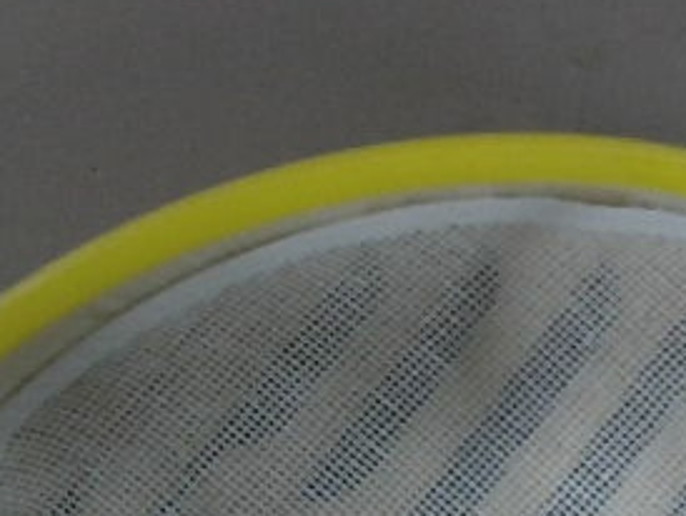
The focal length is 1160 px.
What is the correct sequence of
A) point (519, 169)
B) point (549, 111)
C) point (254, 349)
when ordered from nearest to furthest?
point (519, 169) → point (254, 349) → point (549, 111)

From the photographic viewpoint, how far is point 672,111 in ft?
0.669

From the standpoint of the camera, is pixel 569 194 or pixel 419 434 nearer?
pixel 569 194

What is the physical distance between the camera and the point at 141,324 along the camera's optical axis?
0.164 meters

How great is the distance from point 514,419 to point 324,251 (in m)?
0.039

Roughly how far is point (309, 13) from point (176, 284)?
7.1 centimetres

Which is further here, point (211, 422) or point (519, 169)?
point (211, 422)

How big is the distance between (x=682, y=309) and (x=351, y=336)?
0.160ft

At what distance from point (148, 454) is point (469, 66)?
0.087 m

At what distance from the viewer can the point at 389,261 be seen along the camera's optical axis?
6.54 inches

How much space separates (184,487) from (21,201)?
6.3cm

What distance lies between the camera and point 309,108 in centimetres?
20.8

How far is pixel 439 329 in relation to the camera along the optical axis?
0.172 meters

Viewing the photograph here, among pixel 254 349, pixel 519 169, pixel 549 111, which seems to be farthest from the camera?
pixel 549 111

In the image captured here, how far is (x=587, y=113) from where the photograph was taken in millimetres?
205

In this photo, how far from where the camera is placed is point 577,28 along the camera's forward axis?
0.207 meters

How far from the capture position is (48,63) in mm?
212

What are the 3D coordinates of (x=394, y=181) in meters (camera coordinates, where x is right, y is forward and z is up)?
(0.006, 0.143, 0.009)

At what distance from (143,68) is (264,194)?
7.7 centimetres

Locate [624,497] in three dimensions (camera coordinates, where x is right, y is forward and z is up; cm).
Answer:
(4.2, 17.0, -3.6)

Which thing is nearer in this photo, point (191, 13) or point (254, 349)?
point (254, 349)

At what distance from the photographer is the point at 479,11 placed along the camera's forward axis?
209 millimetres

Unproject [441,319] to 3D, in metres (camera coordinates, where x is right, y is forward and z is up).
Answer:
(0.015, 0.172, -0.009)
